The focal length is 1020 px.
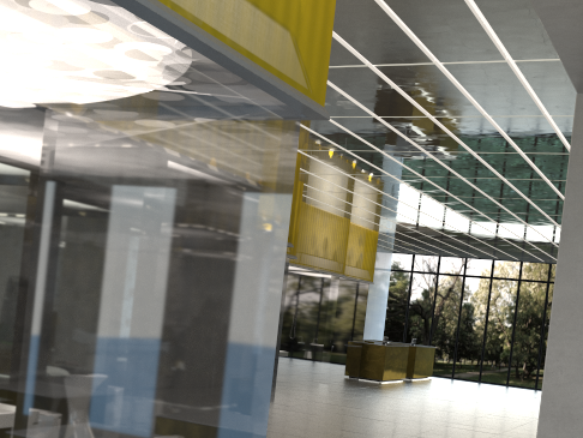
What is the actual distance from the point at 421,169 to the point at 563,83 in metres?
9.17

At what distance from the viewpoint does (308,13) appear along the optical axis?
726 cm

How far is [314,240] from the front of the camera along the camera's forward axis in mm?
34705

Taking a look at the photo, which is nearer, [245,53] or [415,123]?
[245,53]

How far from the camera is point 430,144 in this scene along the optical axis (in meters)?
21.1

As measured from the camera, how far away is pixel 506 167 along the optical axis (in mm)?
23346

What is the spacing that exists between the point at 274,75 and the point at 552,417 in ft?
25.6

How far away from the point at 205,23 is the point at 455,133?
14.4m

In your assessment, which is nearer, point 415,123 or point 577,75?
point 577,75

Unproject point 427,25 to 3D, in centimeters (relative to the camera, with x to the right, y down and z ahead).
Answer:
(146, -218, 1285)

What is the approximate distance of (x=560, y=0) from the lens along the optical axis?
32.5 ft

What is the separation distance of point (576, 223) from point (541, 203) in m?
16.1

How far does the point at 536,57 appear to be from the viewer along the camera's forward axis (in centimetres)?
1408

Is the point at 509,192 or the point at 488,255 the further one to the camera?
the point at 488,255

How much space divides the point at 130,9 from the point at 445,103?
41.1ft

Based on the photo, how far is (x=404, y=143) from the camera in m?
21.1

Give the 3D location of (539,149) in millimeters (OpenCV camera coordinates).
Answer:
(4332, -1206, 20865)

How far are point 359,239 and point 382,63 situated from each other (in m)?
25.9

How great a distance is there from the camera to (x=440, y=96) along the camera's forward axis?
16695mm

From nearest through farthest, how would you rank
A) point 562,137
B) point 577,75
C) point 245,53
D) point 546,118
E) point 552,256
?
point 245,53 → point 577,75 → point 546,118 → point 562,137 → point 552,256

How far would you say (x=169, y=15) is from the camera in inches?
207

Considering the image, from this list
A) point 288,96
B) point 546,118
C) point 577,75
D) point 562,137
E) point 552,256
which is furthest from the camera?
point 552,256

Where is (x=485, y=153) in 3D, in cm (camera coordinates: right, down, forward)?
(355, -121, 2168)
